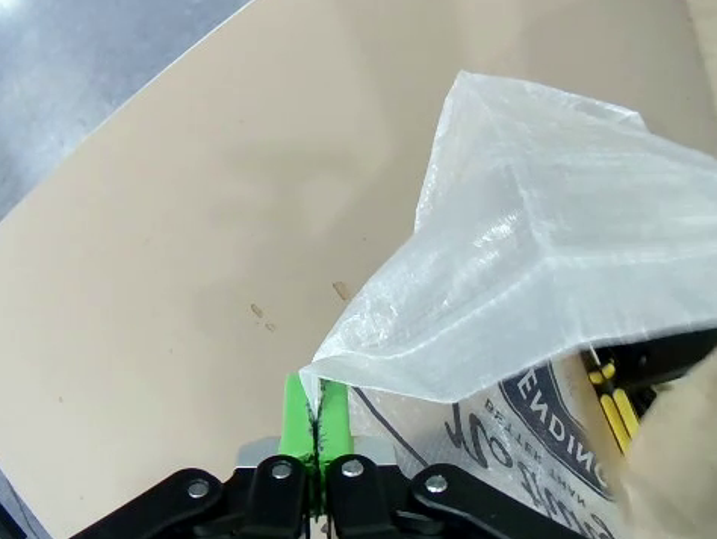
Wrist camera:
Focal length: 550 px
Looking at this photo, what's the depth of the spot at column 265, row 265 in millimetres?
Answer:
352mm.
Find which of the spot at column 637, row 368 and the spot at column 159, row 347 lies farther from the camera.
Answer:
The spot at column 159, row 347.
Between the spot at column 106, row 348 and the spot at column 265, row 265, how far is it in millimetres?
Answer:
141mm.
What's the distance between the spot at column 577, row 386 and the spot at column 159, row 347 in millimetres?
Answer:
277mm.
